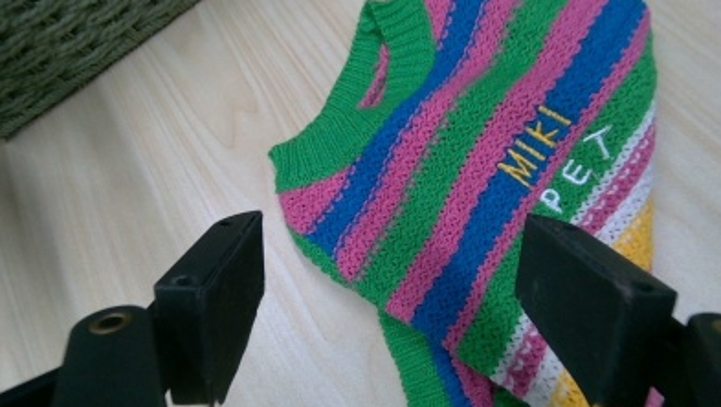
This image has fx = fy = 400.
The depth at the surface at 309,231 is 6.6 in.
From the viewpoint of this photo, the surface at 446,385 is 5.9 in away.
Seen from the camera, the surface at 233,59 lies at a depth of 8.9 in.
The 3D distance between the surface at 549,48 and the surface at 309,231 comes to 4.8 in.
The surface at 356,286 lies at roughly 6.2 in from the camera.
Seen from the camera, the surface at 233,129 lies at a depth of 8.4 in.
The z-distance from the camera to the surface at 549,48 is 6.4 in.
The distance from the camera to the surface at 301,235 is 6.6 in.
